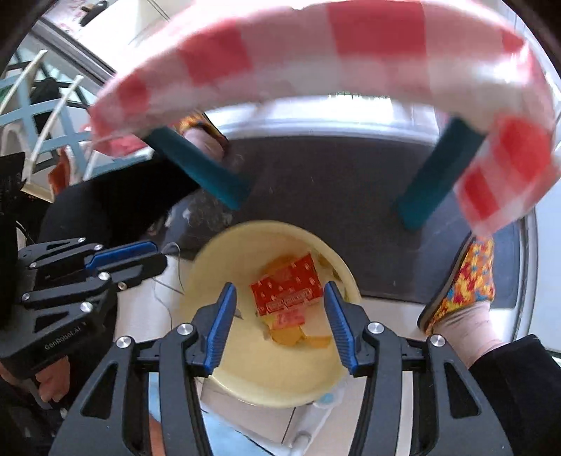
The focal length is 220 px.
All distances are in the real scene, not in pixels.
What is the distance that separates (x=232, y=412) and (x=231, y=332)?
0.317m

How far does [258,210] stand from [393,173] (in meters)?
0.335

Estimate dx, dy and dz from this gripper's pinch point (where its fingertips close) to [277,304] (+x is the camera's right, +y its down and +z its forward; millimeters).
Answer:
(-7, 78, 210)

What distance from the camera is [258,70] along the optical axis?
101 millimetres

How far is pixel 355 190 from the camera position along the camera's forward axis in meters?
0.458

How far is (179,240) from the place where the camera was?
1.925ft

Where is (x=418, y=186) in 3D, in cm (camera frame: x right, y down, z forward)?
(22.0, -7.7, 28.7)

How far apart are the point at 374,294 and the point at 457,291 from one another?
0.182 meters

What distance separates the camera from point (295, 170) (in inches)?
20.30

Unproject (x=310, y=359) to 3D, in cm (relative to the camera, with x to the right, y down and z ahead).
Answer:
(5.0, 21.4, 32.2)

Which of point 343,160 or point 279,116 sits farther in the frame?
point 279,116

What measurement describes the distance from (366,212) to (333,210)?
0.072m

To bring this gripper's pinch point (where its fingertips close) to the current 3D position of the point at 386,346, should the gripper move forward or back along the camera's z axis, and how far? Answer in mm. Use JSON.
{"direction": "back", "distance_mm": 63}

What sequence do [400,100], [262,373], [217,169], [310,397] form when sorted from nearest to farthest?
[400,100]
[310,397]
[262,373]
[217,169]

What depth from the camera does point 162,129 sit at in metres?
0.276

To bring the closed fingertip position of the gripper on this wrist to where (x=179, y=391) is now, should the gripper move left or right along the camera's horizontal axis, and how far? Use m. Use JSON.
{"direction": "left", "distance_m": 0.031}

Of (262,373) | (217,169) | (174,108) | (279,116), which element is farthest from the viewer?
(279,116)

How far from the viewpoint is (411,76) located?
73mm

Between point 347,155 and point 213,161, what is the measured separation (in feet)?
1.015

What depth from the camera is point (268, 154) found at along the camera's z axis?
1.806 ft

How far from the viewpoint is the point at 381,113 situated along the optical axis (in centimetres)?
47.2

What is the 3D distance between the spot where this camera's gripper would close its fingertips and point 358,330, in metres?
0.058

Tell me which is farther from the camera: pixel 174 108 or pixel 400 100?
pixel 174 108

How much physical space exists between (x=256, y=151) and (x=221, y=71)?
0.482 m

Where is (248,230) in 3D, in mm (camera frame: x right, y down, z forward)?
(-34, -4, 225)

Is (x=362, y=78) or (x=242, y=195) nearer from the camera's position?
(x=362, y=78)

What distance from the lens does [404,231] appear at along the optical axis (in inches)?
15.99
